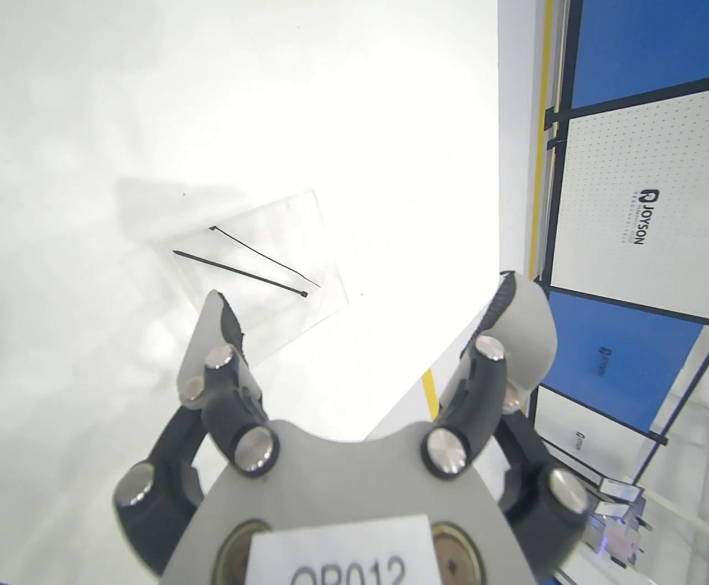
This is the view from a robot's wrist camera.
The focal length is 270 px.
- Estimate the distance from the camera to point (x=460, y=258).
1. 27.4in 2. 14.3in 3. 52.6in 4. 7.4in
- 2
- Which is closer to where the photo was taken from, point (x=489, y=58) or point (x=589, y=82)?
1. point (x=489, y=58) 2. point (x=589, y=82)
- 1
- Find the distance between point (x=87, y=477) and the camera.
1. 8.6in 2. 12.4in 3. 6.0in
- 3
